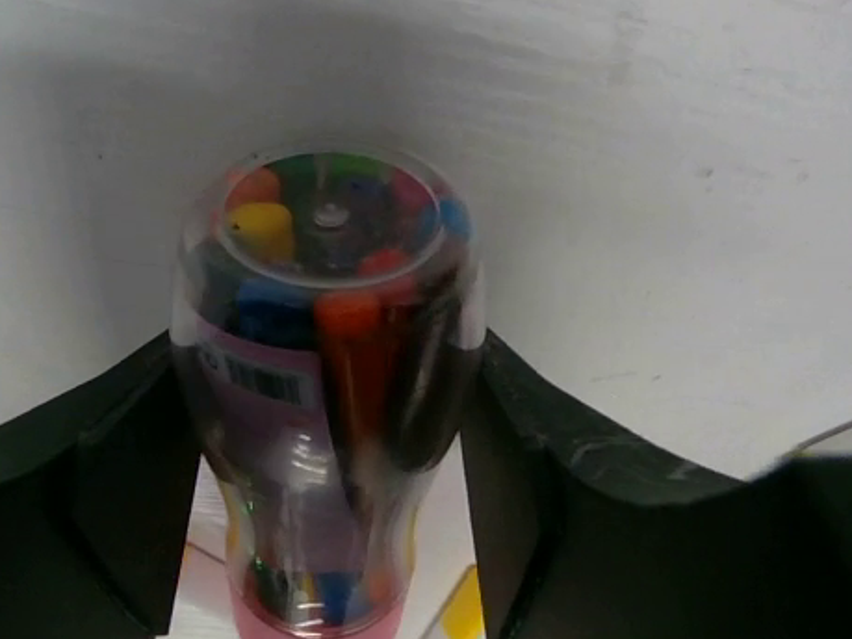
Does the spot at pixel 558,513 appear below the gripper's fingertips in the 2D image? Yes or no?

yes

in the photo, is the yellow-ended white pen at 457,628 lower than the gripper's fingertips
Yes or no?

yes

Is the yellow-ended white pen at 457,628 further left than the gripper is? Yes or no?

no

